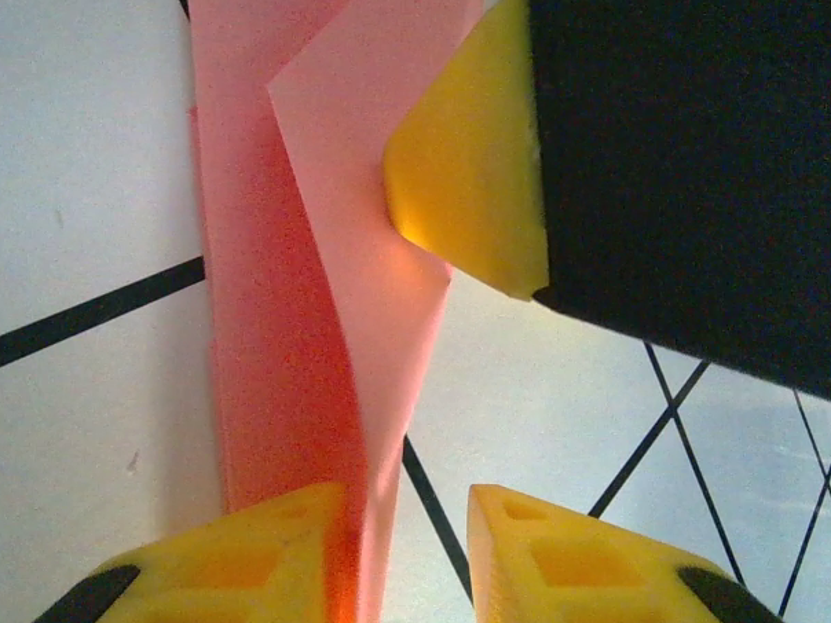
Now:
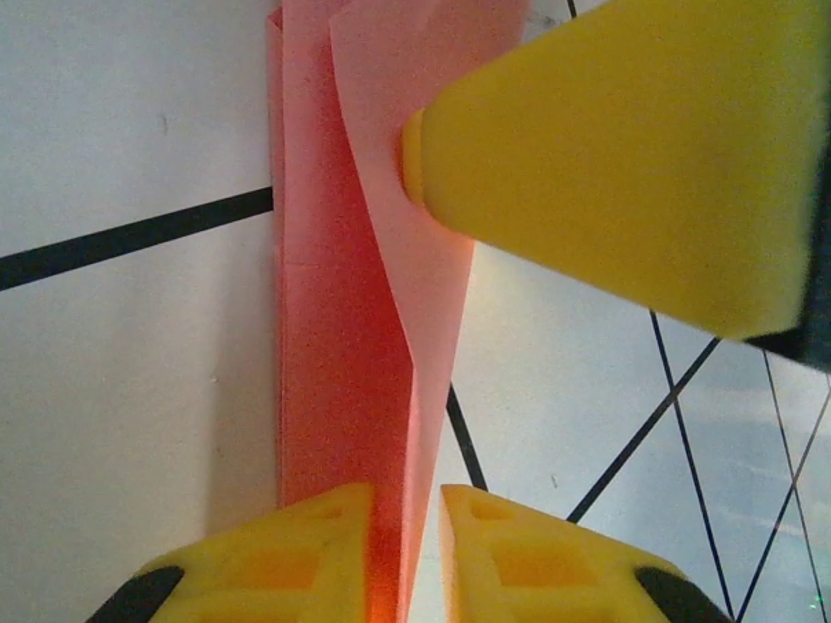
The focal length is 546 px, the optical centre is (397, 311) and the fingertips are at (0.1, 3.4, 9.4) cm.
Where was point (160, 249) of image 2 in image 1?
[74, 341]
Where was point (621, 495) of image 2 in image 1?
[628, 509]
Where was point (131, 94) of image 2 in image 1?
[21, 195]
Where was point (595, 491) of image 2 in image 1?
[600, 506]
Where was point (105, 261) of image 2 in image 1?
[15, 362]
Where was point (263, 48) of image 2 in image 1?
[181, 138]
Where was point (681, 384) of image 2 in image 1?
[680, 397]
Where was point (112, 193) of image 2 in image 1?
[8, 294]
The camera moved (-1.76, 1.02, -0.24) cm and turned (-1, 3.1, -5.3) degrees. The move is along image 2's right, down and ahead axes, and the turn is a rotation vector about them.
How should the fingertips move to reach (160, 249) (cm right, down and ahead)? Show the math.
Match in image 1: (74, 341)
Lens distortion: small
With the camera's turn undone = (74, 341) rotated by (1, -3.1, 5.3) degrees = (32, 300)
Parallax in x = 32 − 160 = -128 px
Pixels from centre = 32 − 397 = -365 px
Depth = (focal length × move right − pixels from centre × move ahead) ÷ parallax = (546 × (-1.76) − (-365) × (-0.24)) ÷ (-128) = (-960.96 − 87.6) ÷ (-128) = -1048.56 ÷ (-128) = 8.2 cm
Right of the camera = (x − centre x) × depth ÷ focal length = (160 − 397) × 8.2 ÷ 546 = -3.6 cm
Down from the camera = (y − centre y) × depth ÷ focal length = (249 − 311) × 8.2 ÷ 546 = -0.9 cm
From the fingertips = (right, down, depth) − fingertips = (-3.6, -0.9, 8.2) − (0.1, 3.4, 9.4) = (-3.7, -4.3, -1.2) cm
Between the fingers? no
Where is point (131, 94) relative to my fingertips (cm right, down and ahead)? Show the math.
Match in image 1: (21, 195)
Lens distortion: small
With the camera's turn undone = (21, 195) rotated by (1, -3.1, 5.3) degrees = (-13, 143)
Parallax in x = -13 − 131 = -144 px
Pixels from centre = -13 − 397 = -410 px
Depth = (focal length × move right − pixels from centre × move ahead) ÷ parallax = (546 × (-1.76) − (-410) × (-0.24)) ÷ (-144) = (-960.96 − 98.4) ÷ (-144) = -1059.36 ÷ (-144) = 7.4 cm
Right of the camera = (x − centre x) × depth ÷ focal length = (131 − 397) × 7.4 ÷ 546 = -3.6 cm
Down from the camera = (y − centre y) × depth ÷ focal length = (94 − 311) × 7.4 ÷ 546 = -2.9 cm
From the fingertips = (right, down, depth) − fingertips = (-3.6, -2.9, 7.4) − (0.1, 3.4, 9.4) = (-3.7, -6.3, -2.0) cm
Between the fingers? no
